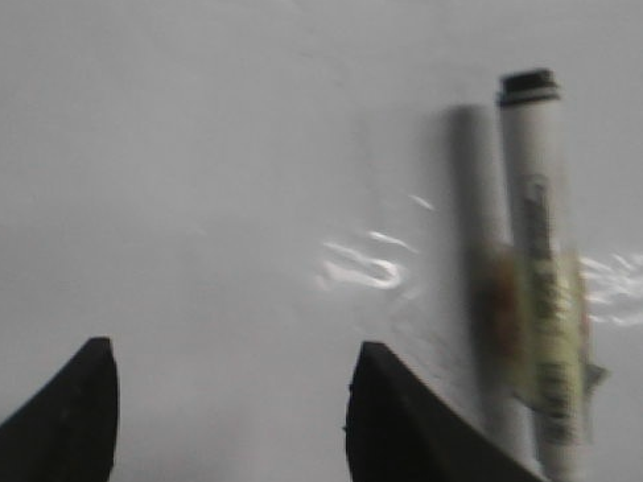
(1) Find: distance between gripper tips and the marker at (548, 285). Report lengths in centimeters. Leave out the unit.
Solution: 10.5
